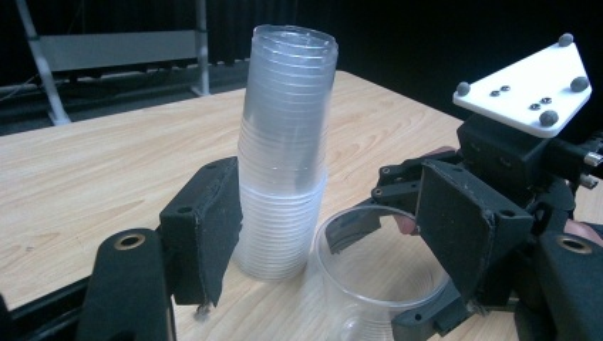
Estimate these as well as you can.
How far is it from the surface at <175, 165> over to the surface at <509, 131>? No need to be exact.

Approximately 33 centimetres.

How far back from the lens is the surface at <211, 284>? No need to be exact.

About 8 centimetres.

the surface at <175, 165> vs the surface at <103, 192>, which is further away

My answer is the surface at <175, 165>.

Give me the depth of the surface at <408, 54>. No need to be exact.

122 centimetres.

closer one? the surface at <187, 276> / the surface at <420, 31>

Looks like the surface at <187, 276>.

